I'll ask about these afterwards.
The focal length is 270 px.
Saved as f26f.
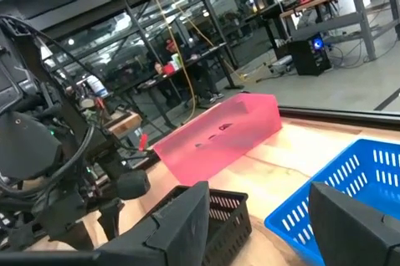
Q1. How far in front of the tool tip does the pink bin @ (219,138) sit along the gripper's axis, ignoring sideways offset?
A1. 15.0 inches

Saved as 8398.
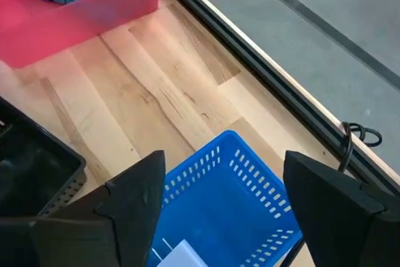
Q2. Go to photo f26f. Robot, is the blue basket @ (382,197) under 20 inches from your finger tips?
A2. yes

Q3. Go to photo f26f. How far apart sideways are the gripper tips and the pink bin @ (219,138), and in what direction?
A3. 1.8 inches left

